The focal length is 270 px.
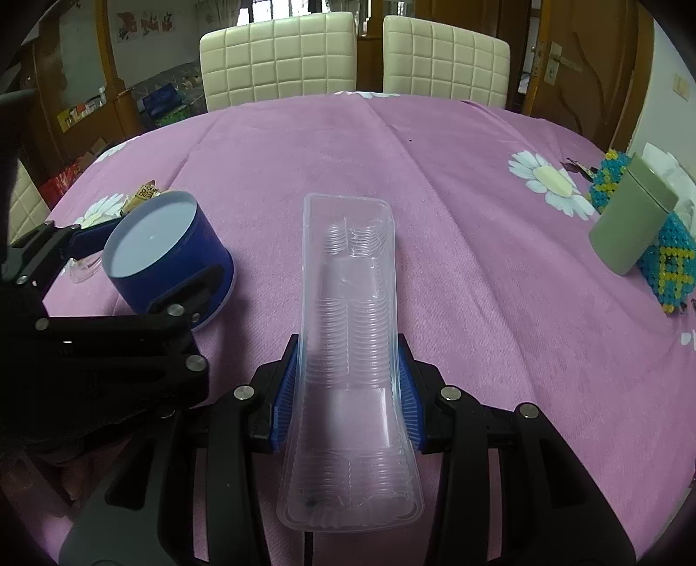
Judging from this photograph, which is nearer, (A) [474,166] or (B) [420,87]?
(A) [474,166]

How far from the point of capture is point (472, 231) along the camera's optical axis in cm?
18.6

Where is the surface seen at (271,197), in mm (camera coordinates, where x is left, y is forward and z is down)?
(64, 211, -70)

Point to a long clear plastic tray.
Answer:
(348, 313)

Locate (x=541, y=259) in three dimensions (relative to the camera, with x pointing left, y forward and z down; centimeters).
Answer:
(-15.3, 17.1, -1.6)

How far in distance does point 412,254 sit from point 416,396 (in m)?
0.108

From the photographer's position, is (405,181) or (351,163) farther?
(351,163)

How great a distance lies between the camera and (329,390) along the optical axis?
0.115 m

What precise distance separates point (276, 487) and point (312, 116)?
40.9cm

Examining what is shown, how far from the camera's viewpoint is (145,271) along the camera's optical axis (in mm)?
100

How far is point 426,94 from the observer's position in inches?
22.22

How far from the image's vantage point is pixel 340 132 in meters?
0.292

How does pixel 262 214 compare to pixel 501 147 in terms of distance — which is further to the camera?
pixel 501 147

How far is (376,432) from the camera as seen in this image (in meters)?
0.101

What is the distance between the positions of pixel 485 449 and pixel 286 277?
13.8 cm

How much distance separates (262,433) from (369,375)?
0.065 meters

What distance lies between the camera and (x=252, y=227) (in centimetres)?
18.8

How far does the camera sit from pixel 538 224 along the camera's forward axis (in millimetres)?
197
